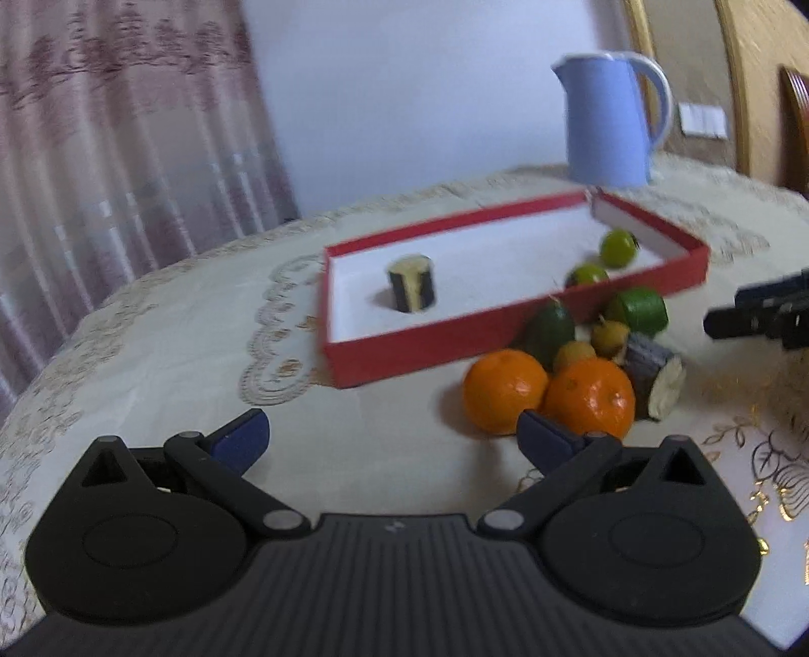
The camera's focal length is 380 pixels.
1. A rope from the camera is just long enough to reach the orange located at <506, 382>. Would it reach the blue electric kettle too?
no
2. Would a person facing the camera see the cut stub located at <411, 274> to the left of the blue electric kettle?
no
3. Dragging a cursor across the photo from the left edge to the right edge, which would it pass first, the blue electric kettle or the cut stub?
the cut stub
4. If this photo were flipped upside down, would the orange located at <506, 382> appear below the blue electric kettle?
no
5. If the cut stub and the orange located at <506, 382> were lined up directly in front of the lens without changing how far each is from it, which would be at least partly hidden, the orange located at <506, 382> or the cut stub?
the cut stub
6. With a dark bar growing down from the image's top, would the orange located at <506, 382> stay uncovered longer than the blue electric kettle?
yes
